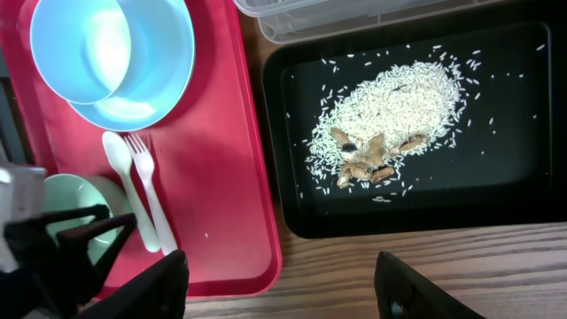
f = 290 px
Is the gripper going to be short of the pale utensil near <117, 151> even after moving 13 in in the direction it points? no
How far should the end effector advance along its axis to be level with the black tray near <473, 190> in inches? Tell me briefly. About 7.0 in along the axis.
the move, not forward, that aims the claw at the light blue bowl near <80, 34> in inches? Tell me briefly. About 9.1 in left and 2.6 in up.
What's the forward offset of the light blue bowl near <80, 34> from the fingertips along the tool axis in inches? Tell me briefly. About 11.2 in.
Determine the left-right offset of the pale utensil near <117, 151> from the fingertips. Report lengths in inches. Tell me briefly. 7.8 in left or so.
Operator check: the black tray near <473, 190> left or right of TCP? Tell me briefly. From what I can see, right.
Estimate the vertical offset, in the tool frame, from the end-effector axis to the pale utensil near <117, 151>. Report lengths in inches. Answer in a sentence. Move the gripper 2.5 in down.
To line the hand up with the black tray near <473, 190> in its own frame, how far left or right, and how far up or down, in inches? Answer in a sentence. Go 7.6 in right and 3.0 in down.
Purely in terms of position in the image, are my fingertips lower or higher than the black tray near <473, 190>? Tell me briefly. The fingertips are lower in the image.
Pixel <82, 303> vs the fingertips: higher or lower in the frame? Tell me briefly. Pixel <82, 303> is lower in the frame.
